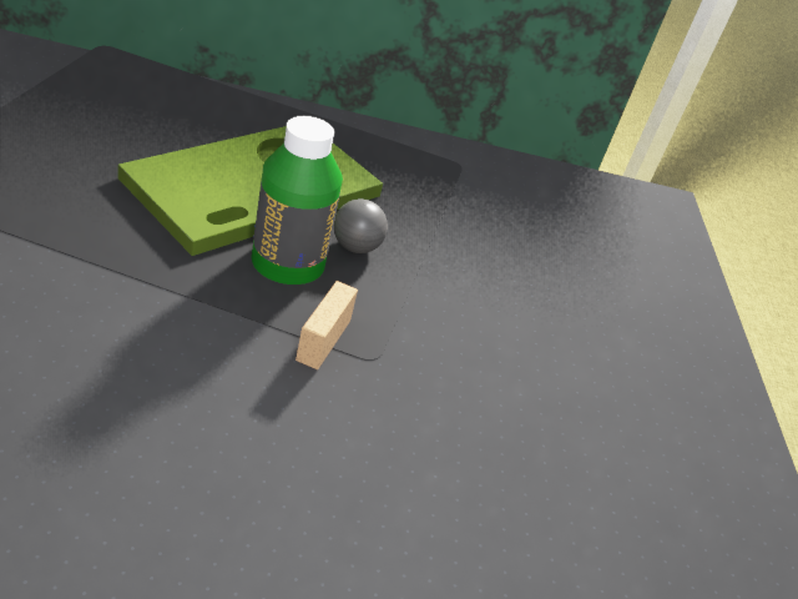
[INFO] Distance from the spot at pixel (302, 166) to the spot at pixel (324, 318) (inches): 4 inches
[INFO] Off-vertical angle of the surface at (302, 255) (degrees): 0 degrees
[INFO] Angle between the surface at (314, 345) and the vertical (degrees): 0 degrees
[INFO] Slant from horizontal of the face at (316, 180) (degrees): 58 degrees
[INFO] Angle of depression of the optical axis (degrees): 39 degrees
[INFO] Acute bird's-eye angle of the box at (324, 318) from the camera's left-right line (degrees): 70 degrees
